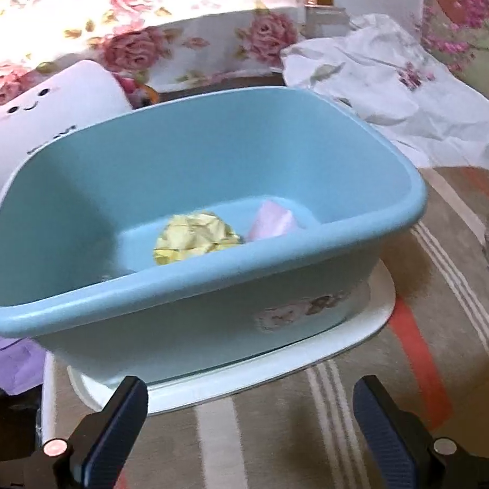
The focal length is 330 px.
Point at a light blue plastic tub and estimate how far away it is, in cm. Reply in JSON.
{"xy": [168, 265], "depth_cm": 15.6}
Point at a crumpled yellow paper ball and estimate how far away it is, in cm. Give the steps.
Pixel: (195, 238)
Endpoints: (155, 244), (227, 224)
Size in pixels = √((227 − 155)² + (244 − 224)²) = 75 px
Real size ≈ 7.0 cm
Depth = focal length × real size ÷ size in pixels = 330 × 7.0 ÷ 75 = 30.8 cm
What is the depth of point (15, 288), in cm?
20.6
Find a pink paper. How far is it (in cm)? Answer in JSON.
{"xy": [272, 222], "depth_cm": 32.2}
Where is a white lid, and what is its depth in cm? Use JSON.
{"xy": [307, 356], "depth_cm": 28.5}
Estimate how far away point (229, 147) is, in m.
0.353
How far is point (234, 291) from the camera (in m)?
0.184
